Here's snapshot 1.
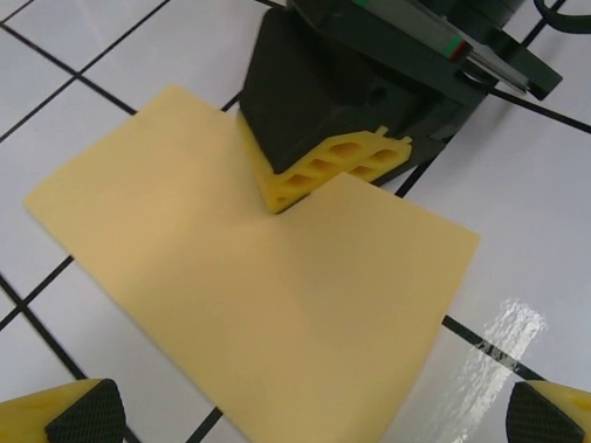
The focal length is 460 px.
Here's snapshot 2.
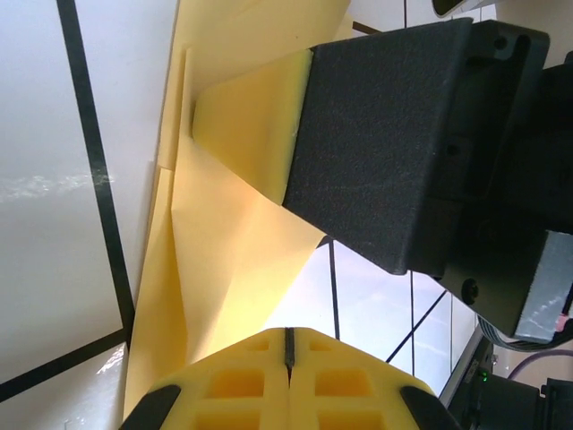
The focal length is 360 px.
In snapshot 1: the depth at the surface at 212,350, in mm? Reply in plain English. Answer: Along the camera's viewing axis, the surface at 212,350 is 170 millimeters out.
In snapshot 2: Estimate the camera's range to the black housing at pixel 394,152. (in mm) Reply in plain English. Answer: The picture puts the black housing at pixel 394,152 at a depth of 76 millimeters.
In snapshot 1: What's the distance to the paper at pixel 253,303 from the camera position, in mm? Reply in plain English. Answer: The depth at the paper at pixel 253,303 is 176 millimeters.
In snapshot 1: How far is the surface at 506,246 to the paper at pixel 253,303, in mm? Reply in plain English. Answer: Measured in 3D, the distance from the surface at 506,246 to the paper at pixel 253,303 is 96 millimeters.
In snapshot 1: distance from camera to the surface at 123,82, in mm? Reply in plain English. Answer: From where the picture was taken, the surface at 123,82 is about 259 millimeters away.
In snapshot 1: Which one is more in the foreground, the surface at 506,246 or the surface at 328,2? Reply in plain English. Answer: Comparing the surface at 506,246 and the surface at 328,2, the smaller distance from the camera belongs to the surface at 328,2.
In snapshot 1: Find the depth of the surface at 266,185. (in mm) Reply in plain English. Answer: From where the picture was taken, the surface at 266,185 is about 167 millimeters away.
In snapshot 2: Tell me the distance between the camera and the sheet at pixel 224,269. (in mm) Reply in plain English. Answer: The sheet at pixel 224,269 sits 121 millimeters from the camera.
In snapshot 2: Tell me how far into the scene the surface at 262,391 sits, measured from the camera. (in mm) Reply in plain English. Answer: The z-distance from the camera to the surface at 262,391 is 63 millimeters.
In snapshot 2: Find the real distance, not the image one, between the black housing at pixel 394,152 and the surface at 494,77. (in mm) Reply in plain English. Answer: distance from the black housing at pixel 394,152 to the surface at 494,77 is roughly 34 millimeters
